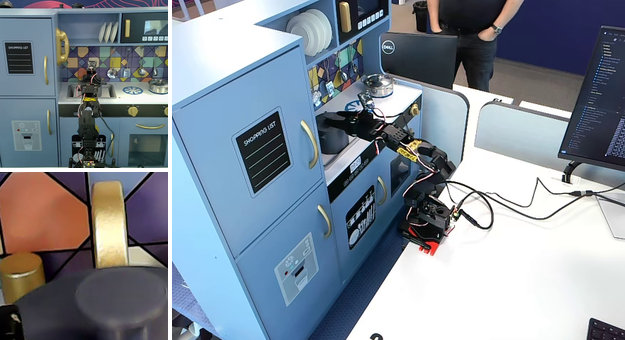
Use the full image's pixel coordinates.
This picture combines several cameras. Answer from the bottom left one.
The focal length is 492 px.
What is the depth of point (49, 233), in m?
0.327
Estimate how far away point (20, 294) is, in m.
0.297
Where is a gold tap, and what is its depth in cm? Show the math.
Position in the image: (109, 224)
Edge pixels: (92, 225), (125, 223)
Size in the image = √((125 − 92)² + (225 − 223)²) = 33 px
Real size ≈ 1.8 cm
Depth = focal length × real size / size in the image = 492 × 1.8 / 33 = 26.8 cm
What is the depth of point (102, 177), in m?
0.309
